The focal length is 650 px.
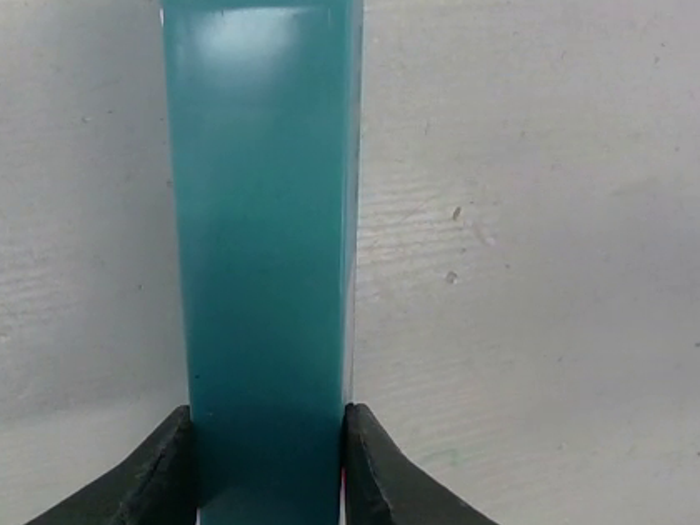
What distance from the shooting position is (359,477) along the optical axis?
0.342 feet

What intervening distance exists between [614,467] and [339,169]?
184 millimetres

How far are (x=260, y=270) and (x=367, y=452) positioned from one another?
0.116ft

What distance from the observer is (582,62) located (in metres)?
0.180

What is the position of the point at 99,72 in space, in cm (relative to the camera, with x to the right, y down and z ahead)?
(-5.6, -4.3, 14.5)

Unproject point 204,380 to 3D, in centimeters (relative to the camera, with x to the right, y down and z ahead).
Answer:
(-2.7, 2.2, 11.9)

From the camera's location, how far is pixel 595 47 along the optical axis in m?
0.180

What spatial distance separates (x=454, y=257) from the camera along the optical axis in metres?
0.187

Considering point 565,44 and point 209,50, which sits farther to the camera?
point 565,44

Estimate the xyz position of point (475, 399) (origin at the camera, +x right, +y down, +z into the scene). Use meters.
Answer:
(0.039, 0.043, 0.205)

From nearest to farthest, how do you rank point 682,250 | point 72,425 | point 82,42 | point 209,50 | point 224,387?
point 209,50 < point 224,387 < point 82,42 < point 72,425 < point 682,250

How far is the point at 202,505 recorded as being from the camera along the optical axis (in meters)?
0.133

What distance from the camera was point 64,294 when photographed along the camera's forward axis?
0.517 feet

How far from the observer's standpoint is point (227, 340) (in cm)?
11.5

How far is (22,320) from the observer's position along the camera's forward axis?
0.156 meters

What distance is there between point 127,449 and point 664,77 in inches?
7.18

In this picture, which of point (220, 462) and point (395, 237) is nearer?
point (220, 462)

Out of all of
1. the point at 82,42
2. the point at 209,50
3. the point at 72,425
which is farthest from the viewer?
the point at 72,425

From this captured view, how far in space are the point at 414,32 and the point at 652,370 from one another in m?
0.141

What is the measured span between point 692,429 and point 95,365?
208 millimetres

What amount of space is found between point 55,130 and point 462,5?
0.102 metres

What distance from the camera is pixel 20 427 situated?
0.164 m

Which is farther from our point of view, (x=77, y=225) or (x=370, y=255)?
(x=370, y=255)
